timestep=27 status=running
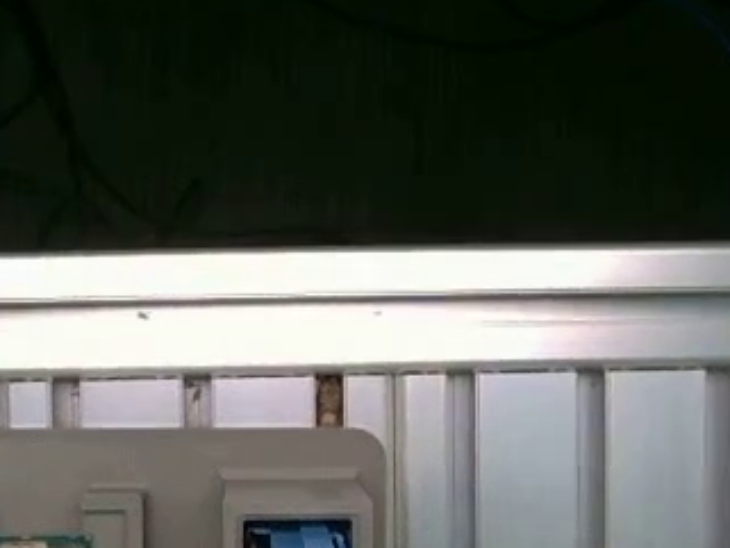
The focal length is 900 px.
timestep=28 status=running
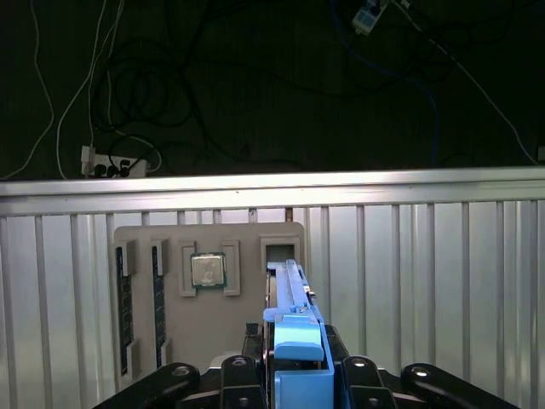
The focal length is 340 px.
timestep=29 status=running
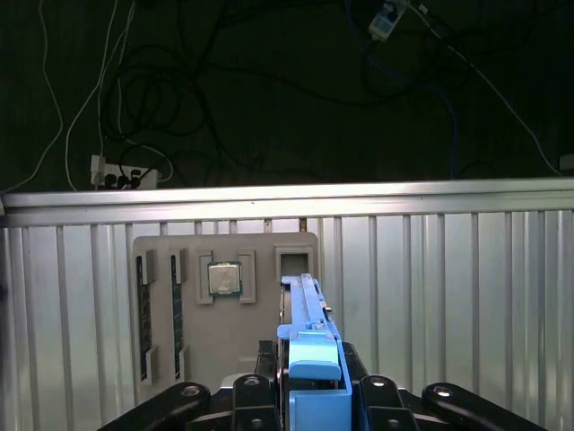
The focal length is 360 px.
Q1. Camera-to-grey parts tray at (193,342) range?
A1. approx. 39.7 cm

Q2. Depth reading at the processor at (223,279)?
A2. approx. 38.4 cm

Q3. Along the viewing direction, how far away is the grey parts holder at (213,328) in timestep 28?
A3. approx. 36.5 cm

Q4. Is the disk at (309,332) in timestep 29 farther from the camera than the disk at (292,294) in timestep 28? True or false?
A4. false

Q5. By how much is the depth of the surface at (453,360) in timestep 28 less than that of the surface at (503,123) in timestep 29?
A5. 85.9 cm

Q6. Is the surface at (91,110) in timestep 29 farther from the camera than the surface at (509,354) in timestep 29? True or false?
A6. true

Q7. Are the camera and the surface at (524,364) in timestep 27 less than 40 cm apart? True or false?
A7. true

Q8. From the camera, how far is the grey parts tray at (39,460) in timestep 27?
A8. approx. 25.0 cm

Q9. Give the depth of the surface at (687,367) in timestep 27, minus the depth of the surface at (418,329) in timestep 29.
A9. -12.4 cm

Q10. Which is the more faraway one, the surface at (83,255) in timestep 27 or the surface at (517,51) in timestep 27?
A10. the surface at (517,51) in timestep 27

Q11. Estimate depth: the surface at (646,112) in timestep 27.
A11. approx. 116.7 cm

